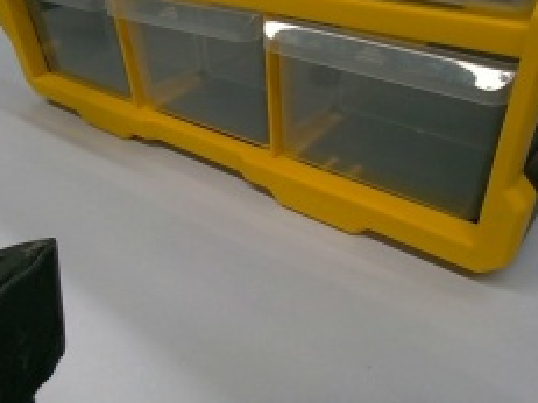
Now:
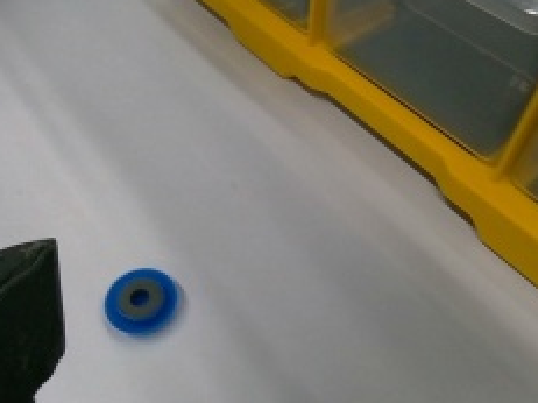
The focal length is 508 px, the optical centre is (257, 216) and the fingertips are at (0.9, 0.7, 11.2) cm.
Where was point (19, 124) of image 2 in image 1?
out of view
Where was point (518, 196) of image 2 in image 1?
[293, 163]
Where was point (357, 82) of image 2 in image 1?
[174, 123]
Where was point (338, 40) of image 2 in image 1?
[158, 101]
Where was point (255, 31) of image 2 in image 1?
[97, 110]
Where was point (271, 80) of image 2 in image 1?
[118, 144]
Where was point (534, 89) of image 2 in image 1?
[265, 81]
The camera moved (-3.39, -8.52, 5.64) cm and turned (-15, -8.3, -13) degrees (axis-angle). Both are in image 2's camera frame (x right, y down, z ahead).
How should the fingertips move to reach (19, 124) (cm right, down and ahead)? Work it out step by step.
In image 1: out of view, so can't triangulate
Estimated depth ≈ 27.5 cm
Right of the camera = (x − centre x) × depth ÷ focal length = (19 − 257) × 27.5 ÷ 508 = -12.9 cm
Down from the camera = (y − centre y) × depth ÷ focal length = (124 − 216) × 27.5 ÷ 508 = -5.0 cm
Offset = (right, down, depth) − fingertips = (-12.9, -5.0, 27.5) − (0.9, 0.7, 11.2) = (-13.8, -5.7, 16.3) cm
Between the fingers? no
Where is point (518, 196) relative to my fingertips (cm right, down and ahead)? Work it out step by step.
In image 1: (293, 163)
Lens distortion: small
Corrected for the turn = (293, 163) rotated by (15, 8.3, 13) degrees = (401, 39)
Shift in y = 39 − 196 = -157 px
Pixels from centre = 39 − 216 = -177 px
Depth = (focal length × move down − pixels from centre × move ahead) ÷ shift = (508 × (-8.52) − (-177) × 5.64) ÷ (-157) = (-4328.16 − (-998.28)) ÷ (-157) = -3329.88 ÷ (-157) = 21.2 cm
Right of the camera = (x − centre x) × depth ÷ focal length = (518 − 257) × 21.2 ÷ 508 = 10.9 cm
Down from the camera = (y − centre y) × depth ÷ focal length = (196 − 216) × 21.2 ÷ 508 = -0.8 cm
Offset = (right, down, depth) − fingertips = (10.9, -0.8, 21.2) − (0.9, 0.7, 11.2) = (10.0, -1.5, 10.0) cm
Between the fingers? no
